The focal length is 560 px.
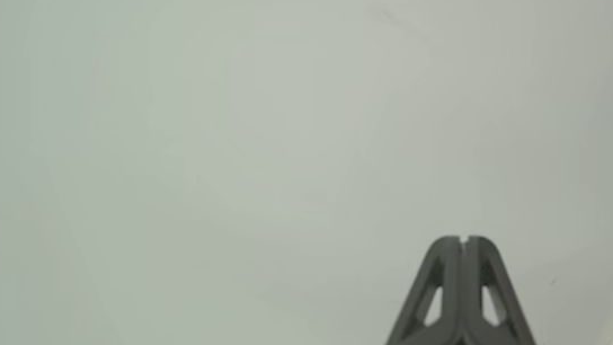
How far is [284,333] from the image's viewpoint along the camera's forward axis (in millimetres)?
711

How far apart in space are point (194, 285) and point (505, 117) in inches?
16.03

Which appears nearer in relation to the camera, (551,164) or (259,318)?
(551,164)

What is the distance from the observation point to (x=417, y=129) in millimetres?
575

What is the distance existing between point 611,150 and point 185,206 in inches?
18.51

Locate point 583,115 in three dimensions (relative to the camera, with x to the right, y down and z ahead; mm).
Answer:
(288, -65, 541)

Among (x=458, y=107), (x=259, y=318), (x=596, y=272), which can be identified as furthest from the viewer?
(x=259, y=318)

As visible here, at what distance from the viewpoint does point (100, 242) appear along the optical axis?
68.1 centimetres

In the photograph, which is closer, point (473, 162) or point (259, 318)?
point (473, 162)

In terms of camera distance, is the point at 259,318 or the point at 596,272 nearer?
the point at 596,272

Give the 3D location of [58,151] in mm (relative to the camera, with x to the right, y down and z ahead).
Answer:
(-240, -19, 637)

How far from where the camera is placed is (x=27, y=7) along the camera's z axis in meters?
0.58

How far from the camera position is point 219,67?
1.896 feet

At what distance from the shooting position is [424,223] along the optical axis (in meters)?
0.62

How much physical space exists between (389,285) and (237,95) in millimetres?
276

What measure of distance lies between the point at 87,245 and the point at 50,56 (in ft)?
0.68

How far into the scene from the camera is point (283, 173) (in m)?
0.62

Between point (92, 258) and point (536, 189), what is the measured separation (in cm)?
50.2

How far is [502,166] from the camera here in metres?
0.58

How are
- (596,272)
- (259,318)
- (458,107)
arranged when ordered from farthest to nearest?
(259,318) → (596,272) → (458,107)

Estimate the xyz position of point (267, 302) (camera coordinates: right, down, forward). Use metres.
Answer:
(-0.046, 0.157, 0.693)

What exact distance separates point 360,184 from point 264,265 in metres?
0.15

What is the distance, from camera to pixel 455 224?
0.61 m
